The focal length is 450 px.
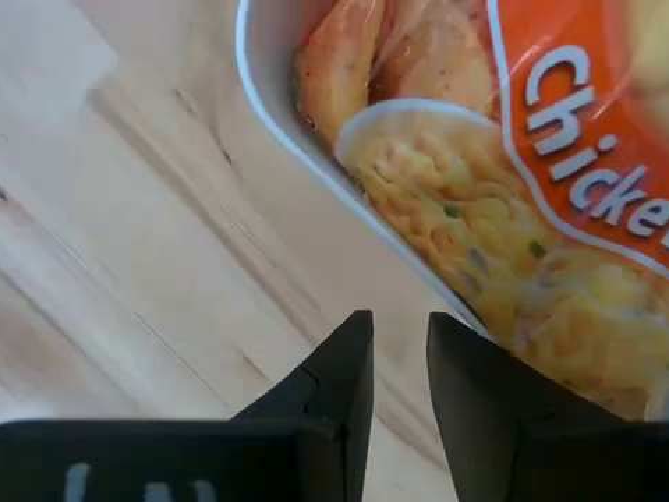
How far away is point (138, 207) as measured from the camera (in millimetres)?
172

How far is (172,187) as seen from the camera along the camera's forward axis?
17.0 centimetres

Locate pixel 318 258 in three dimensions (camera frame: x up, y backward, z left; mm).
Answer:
(-3, -169, 6)

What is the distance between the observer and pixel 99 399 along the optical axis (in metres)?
0.189

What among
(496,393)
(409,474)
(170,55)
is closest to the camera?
(496,393)

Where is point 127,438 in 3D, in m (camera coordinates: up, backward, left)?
(-0.014, -0.035, 0.016)

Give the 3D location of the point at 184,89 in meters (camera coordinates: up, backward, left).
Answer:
(0.058, -0.163, 0.053)

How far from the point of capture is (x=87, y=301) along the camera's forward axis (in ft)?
0.596

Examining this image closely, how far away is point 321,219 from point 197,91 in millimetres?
63

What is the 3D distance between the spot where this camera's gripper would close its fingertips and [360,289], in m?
0.062

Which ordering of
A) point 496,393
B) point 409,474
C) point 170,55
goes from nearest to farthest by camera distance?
point 496,393 < point 170,55 < point 409,474

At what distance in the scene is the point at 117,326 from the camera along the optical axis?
0.182 metres

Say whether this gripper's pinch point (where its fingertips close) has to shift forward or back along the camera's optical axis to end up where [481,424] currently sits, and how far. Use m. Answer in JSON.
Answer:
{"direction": "back", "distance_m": 0.034}

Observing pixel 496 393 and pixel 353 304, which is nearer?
pixel 496 393

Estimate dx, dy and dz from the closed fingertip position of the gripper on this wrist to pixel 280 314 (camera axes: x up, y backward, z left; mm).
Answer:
(-6, -66, 37)

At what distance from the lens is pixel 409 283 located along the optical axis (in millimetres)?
167

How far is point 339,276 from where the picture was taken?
0.170 meters

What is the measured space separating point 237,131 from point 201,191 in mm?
26

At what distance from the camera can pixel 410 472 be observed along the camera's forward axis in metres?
0.182

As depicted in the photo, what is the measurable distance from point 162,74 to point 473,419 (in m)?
0.152

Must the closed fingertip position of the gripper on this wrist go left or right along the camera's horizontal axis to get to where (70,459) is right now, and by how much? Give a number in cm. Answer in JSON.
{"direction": "left", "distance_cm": 3.6}

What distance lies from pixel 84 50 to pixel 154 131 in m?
0.037

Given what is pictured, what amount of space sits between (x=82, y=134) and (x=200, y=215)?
0.170ft

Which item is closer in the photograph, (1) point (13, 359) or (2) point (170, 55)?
(2) point (170, 55)

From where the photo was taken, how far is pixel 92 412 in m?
0.191

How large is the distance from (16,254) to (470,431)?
0.600 feet

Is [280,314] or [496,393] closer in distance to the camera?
[496,393]
